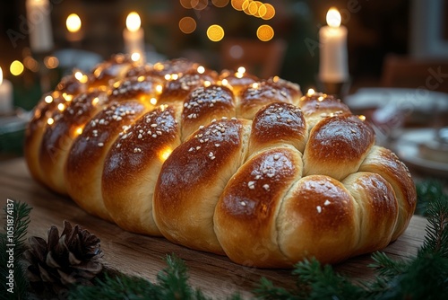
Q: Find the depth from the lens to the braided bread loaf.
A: approximately 690 mm
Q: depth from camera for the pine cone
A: approximately 679 mm
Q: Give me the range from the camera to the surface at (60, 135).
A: approximately 846 mm
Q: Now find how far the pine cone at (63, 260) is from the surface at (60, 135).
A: approximately 199 mm
